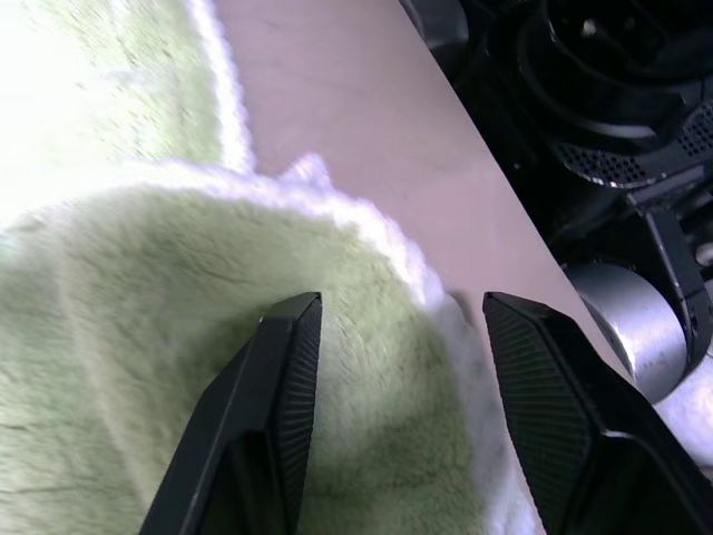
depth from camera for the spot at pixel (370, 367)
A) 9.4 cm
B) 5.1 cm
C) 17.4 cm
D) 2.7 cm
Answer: A) 9.4 cm
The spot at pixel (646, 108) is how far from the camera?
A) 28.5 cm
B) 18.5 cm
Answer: B) 18.5 cm
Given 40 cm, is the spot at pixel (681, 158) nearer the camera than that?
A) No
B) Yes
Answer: B) Yes
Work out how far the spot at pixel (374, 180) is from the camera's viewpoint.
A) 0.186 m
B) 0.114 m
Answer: B) 0.114 m
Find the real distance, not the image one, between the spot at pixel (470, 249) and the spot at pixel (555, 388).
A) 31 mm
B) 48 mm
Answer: B) 48 mm
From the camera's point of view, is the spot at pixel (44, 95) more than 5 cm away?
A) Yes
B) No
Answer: A) Yes
